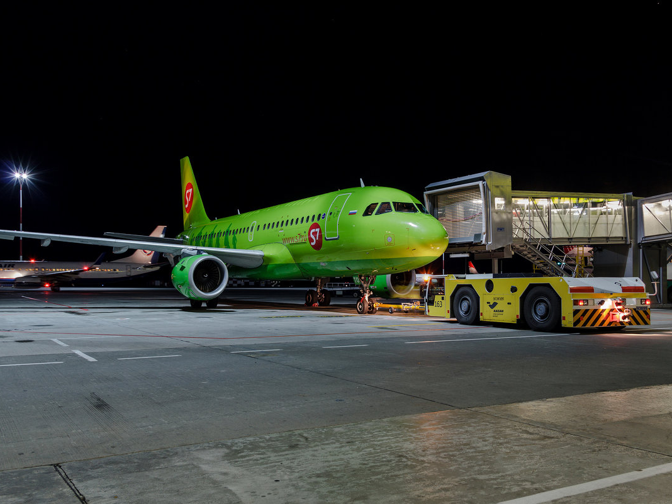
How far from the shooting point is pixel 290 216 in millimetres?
20006

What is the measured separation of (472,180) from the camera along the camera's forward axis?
21400mm

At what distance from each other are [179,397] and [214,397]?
0.37 meters

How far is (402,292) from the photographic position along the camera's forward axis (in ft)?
65.6

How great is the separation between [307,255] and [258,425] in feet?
47.1

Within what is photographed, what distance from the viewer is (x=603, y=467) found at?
11.5 feet

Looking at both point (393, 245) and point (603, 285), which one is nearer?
point (603, 285)

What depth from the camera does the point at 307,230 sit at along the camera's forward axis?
732 inches

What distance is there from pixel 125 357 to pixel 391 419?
5.13 m

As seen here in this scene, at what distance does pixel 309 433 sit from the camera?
169 inches

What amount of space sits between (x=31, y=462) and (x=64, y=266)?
57925 millimetres

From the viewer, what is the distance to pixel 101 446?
3.91 metres

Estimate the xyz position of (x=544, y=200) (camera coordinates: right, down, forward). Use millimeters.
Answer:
(9220, -2286, 24296)

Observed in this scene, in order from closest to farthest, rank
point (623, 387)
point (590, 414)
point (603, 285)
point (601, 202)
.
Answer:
1. point (590, 414)
2. point (623, 387)
3. point (603, 285)
4. point (601, 202)

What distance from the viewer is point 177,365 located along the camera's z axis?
7528 millimetres

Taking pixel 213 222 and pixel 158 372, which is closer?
pixel 158 372

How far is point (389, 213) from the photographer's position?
53.2ft

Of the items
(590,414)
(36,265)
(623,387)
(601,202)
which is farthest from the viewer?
(36,265)

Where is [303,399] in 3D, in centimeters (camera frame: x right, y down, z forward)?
(-33, 149, 545)

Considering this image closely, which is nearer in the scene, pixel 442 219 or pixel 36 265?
pixel 442 219

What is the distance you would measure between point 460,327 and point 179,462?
36.1 feet

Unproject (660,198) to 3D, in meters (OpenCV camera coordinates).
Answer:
(14.05, -2.32, 23.95)

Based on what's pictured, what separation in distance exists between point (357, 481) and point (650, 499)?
5.27 feet
